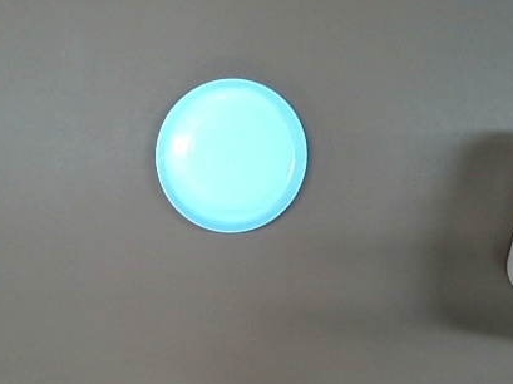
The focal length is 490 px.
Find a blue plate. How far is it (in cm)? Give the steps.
Pixel: (232, 139)
Endpoints: (231, 79), (231, 232)
Size in the image = 232 - 79 = 153 px
Real size ≈ 18.5 cm
Distance = focal length * real size / size in the image = 490 * 18.5 / 153 = 59.2 cm
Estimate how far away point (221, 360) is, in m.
0.660
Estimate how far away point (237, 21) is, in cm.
58.4
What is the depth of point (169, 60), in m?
0.597
